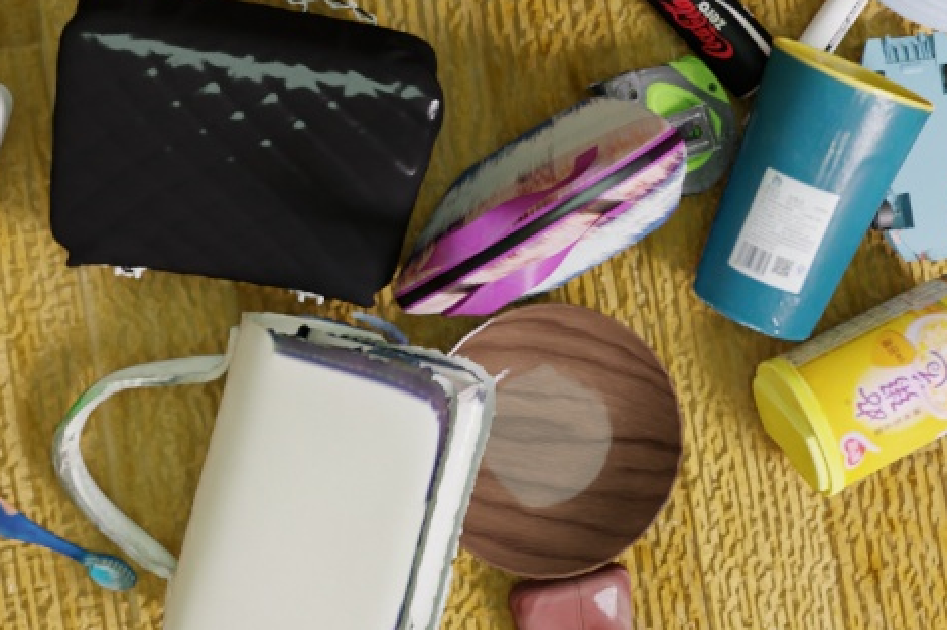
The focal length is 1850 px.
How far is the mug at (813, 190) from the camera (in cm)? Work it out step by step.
Edges: (859, 64), (735, 322)
Physical size ≈ 12.9 cm
Size in pixels = √((859 - 735)² + (322 - 64)²) = 286 px
Depth = focal length × physical size / size in pixels = 1850 × 12.9 / 286 = 83.4 cm
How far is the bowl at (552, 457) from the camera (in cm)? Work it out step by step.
Edges: (566, 303), (566, 577)
Physical size ≈ 12.2 cm
Size in pixels = 577 - 303 = 274 px
Depth = focal length × physical size / size in pixels = 1850 × 12.2 / 274 = 82.4 cm
